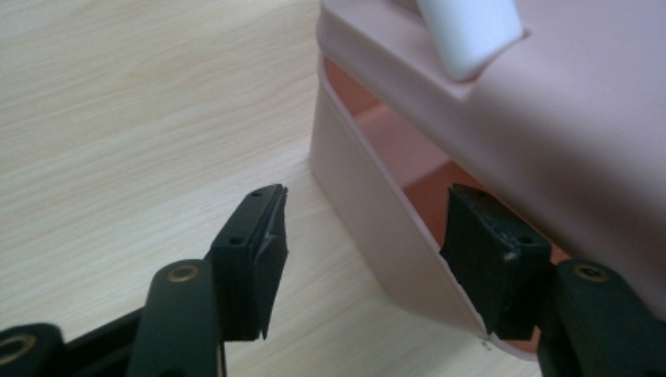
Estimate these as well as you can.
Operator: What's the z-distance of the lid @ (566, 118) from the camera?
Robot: approx. 2.6 in
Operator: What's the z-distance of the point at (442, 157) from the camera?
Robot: approx. 11.0 in
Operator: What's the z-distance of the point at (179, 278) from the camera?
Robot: approx. 2.6 in
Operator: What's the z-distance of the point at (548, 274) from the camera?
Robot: approx. 2.8 in
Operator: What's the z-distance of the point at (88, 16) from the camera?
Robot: approx. 10.4 in
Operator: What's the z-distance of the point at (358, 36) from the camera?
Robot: approx. 4.8 in
